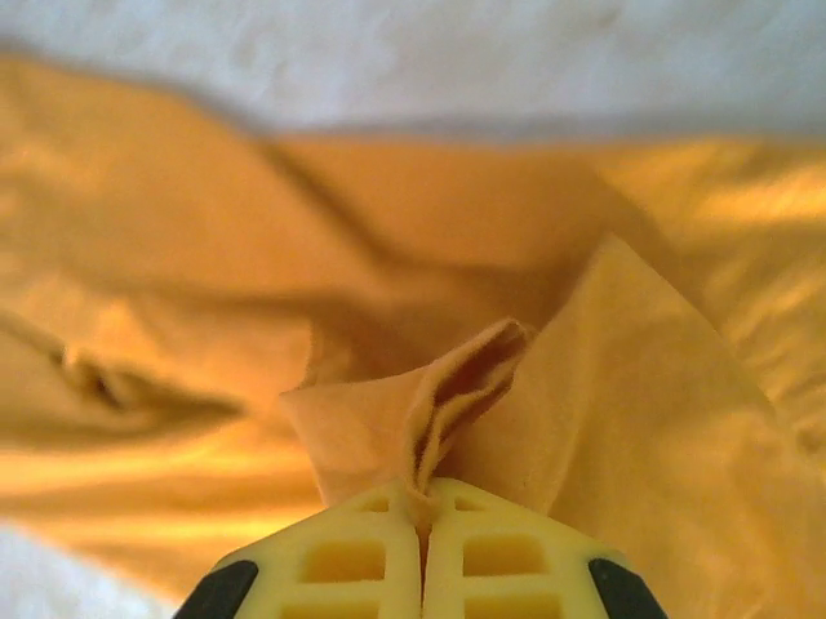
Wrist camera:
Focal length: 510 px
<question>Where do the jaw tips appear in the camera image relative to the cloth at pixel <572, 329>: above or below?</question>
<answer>The jaw tips appear below the cloth at pixel <572, 329> in the camera image.</answer>
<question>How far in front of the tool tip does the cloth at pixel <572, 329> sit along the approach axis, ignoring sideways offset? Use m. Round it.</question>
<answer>Approx. 0.06 m.</answer>
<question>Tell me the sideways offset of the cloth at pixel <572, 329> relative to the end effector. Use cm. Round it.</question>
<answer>It's 4 cm to the right.</answer>
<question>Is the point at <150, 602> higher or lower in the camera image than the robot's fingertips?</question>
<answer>The point at <150, 602> is lower in the camera image.</answer>
